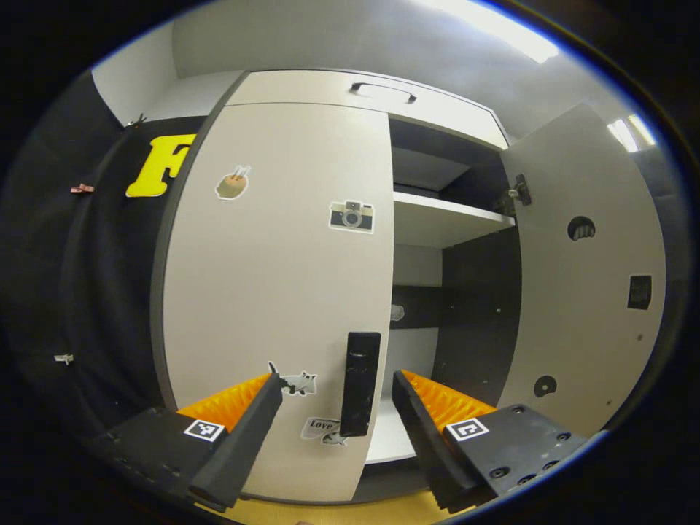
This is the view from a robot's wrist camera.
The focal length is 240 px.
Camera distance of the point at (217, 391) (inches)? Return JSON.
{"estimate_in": 7.6}
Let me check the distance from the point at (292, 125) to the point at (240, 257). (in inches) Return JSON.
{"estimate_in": 8.1}
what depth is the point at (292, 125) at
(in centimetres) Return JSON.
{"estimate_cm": 25.3}
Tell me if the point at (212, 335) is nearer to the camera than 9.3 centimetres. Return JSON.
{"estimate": false}
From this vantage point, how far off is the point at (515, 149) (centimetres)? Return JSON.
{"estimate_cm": 28.6}
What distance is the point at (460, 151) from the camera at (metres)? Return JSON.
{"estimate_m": 0.357}
